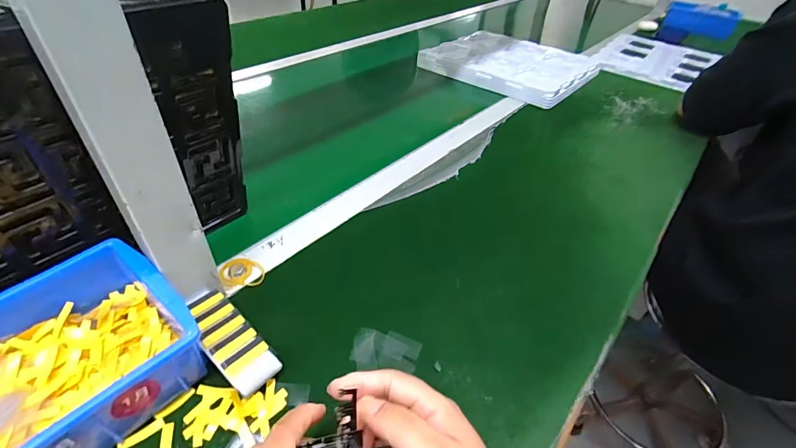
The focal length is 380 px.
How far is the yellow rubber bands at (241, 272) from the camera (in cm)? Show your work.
Opposite edges: (218, 273), (266, 271)
Physical span ~ 4.8 cm
Span in the image = sqrt((266 - 218)**2 + (273 - 271)**2) = 48 px
Depth = focal length * physical span / span in the image = 380 * 4.8 / 48 = 38.0 cm
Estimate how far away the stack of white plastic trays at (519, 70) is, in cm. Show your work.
Opposite edges: (425, 48), (580, 87)
Physical span ~ 35.1 cm
Span in the image = sqrt((580 - 425)**2 + (87 - 48)**2) = 160 px
Depth = focal length * physical span / span in the image = 380 * 35.1 / 160 = 83.4 cm
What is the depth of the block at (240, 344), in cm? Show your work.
Opposite edges: (194, 298), (264, 384)
Physical span ~ 9.0 cm
Span in the image = sqrt((264 - 194)**2 + (384 - 298)**2) = 111 px
Depth = focal length * physical span / span in the image = 380 * 9.0 / 111 = 30.8 cm
